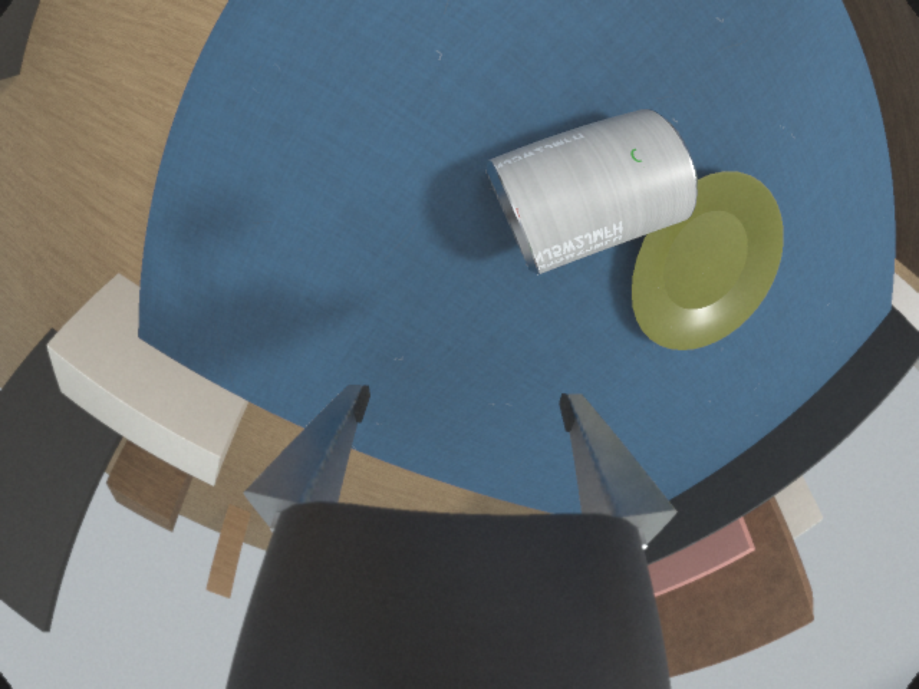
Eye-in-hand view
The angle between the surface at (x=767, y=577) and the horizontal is 90°.
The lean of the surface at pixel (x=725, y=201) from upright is 67°.
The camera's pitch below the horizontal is 51°.
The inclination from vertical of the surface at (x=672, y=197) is 81°.
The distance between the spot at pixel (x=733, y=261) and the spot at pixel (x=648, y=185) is 19 cm.
